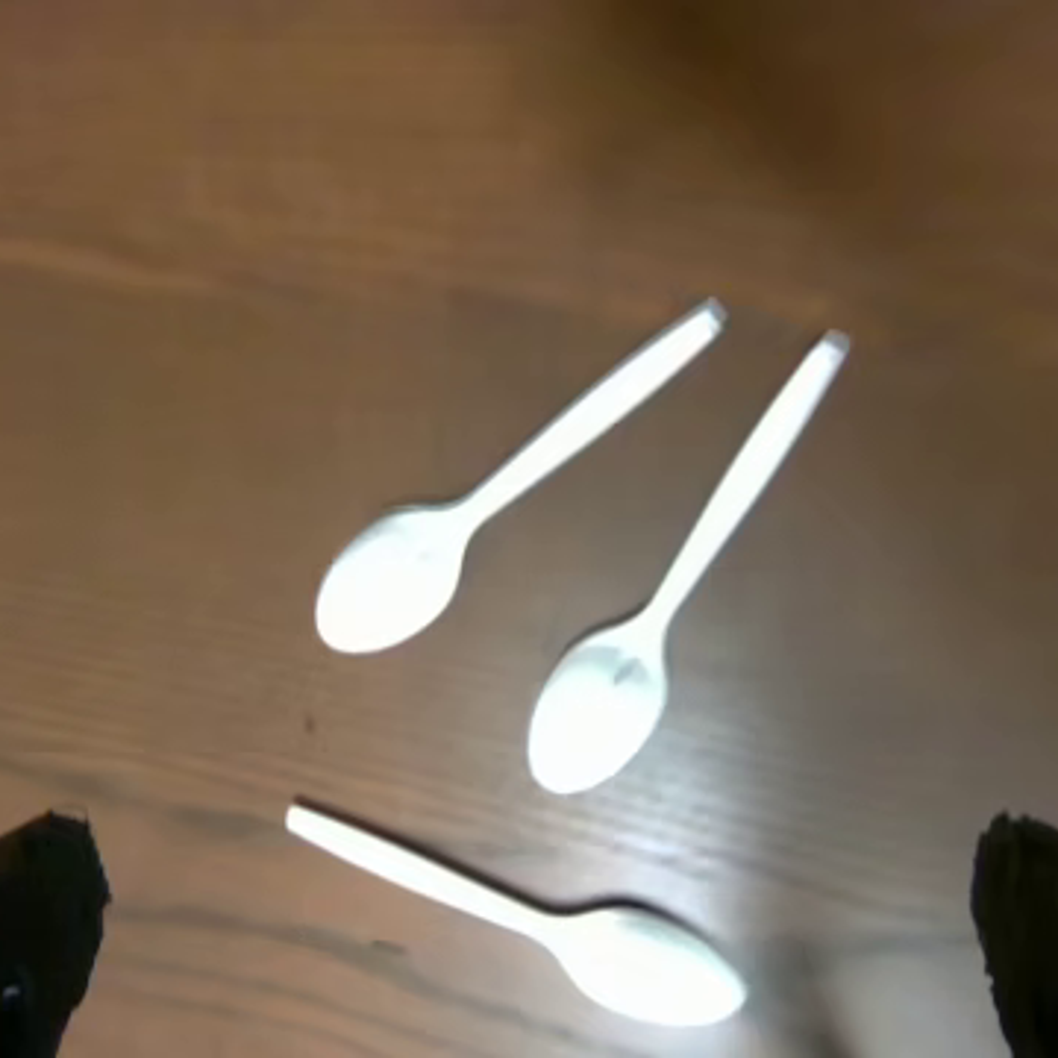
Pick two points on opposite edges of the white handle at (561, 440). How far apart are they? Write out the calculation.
Physical span ≈ 10.4 cm
Opposite edges: (468, 516), (721, 310)
Span in the image = √((721 − 468)² + (516 − 310)²) = 326 px
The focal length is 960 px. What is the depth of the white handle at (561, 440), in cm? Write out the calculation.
Distance = focal length × physical span / span in the image = 960 × 10.4 / 326 = 30.6 cm
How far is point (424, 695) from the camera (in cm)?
33.1
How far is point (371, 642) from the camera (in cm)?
33.1
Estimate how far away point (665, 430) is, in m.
0.302
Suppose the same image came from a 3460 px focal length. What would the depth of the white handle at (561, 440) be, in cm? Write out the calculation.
Distance = focal length × physical span / span in the image = 3460 × 10.4 / 326 = 110.4 cm
